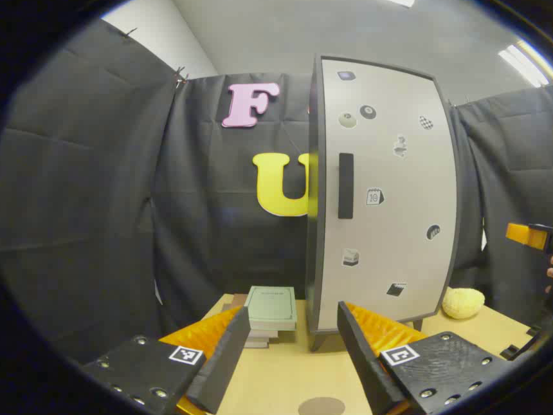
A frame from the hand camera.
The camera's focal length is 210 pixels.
Give me the depth of the spot at (152, 159). Use inches.
34.3 inches
I'd like the distance from the camera to the spot at (177, 150). Use inches.
36.5 inches
Given 18 inches, is the spot at (164, 103) nearer the camera than that?
No
What's the depth of the spot at (215, 276) in this frame, in inches?
36.6 inches
Estimate the distance that separates the spot at (164, 103) and the spot at (242, 125). Use inches.
20.0 inches
